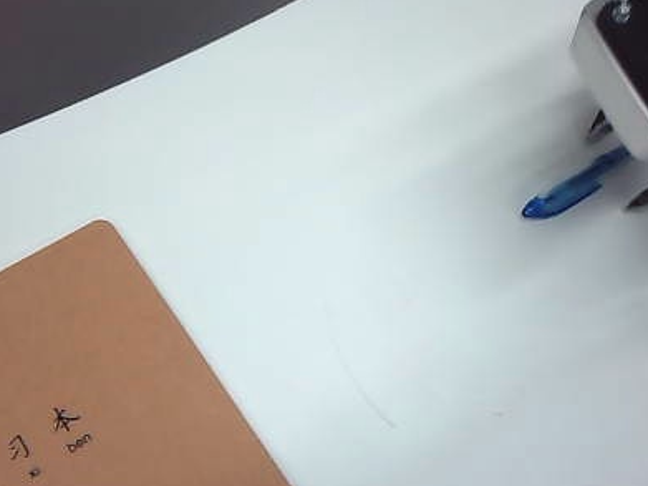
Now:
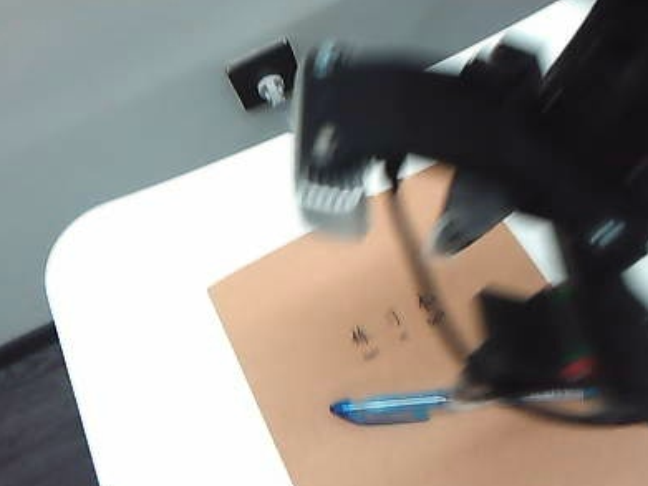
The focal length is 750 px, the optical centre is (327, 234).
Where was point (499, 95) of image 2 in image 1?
moved
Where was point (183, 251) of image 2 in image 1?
out of view
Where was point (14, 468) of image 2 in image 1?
out of view
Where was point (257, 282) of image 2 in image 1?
out of view
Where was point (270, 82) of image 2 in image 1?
out of view
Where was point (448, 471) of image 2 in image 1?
out of view
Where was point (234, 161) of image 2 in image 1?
out of view
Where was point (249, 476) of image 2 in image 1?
out of view
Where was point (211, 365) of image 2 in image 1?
out of view
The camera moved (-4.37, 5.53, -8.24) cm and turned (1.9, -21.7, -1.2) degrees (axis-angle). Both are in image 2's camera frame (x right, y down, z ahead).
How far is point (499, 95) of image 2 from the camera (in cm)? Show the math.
In image 1: it moved, so can't triangulate
Depth ≈ 24.8 cm
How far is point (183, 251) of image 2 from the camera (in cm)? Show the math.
In image 1: out of view, so can't triangulate
Depth ≈ 49.8 cm
